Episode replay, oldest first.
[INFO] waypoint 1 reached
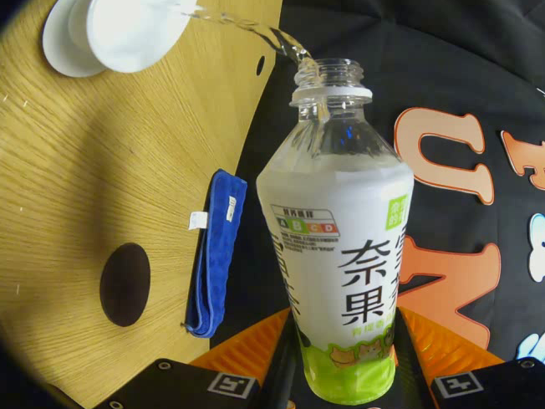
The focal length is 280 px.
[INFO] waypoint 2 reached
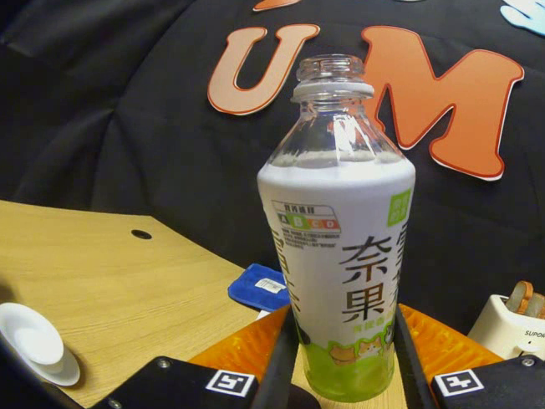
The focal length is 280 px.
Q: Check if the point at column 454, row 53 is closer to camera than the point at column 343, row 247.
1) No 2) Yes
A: 1
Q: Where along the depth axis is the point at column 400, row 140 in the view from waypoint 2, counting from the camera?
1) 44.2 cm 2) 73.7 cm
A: 1
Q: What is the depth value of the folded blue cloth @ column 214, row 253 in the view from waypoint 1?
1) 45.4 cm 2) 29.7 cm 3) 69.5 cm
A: 1
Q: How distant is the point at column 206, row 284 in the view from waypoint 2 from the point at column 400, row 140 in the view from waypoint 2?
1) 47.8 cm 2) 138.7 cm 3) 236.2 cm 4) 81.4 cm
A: 1
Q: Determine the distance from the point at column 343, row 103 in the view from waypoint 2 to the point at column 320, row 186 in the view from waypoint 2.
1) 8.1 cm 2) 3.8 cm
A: 2
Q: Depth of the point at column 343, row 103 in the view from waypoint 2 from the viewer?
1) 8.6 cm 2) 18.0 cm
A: 1
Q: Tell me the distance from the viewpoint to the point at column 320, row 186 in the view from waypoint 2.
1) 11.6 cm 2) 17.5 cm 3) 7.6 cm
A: 3
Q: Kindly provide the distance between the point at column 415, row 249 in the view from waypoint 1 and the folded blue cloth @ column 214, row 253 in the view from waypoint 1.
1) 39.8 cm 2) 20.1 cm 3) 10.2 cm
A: 1
